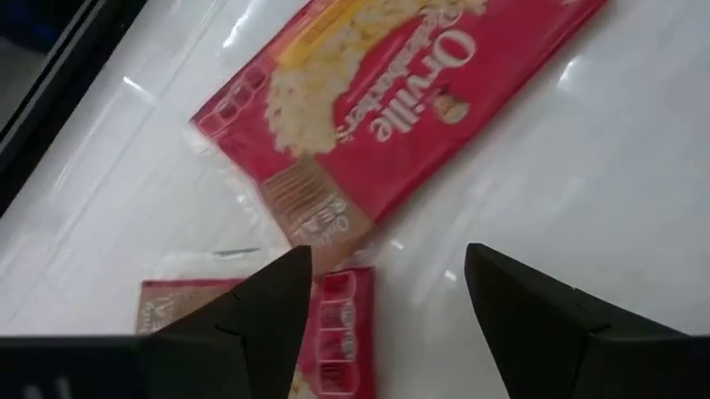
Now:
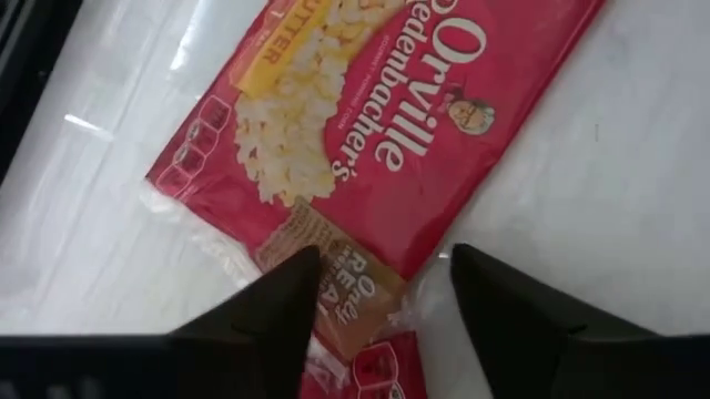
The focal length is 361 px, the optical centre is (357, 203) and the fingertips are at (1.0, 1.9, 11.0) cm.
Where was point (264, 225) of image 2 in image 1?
[273, 168]
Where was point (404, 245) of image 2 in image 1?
[378, 198]
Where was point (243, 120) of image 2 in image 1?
[276, 85]
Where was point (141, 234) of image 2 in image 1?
[176, 166]
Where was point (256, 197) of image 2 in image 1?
[272, 146]
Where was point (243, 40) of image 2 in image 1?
[288, 24]
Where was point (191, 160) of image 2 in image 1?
[228, 110]
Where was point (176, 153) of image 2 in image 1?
[219, 103]
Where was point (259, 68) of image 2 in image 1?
[296, 46]
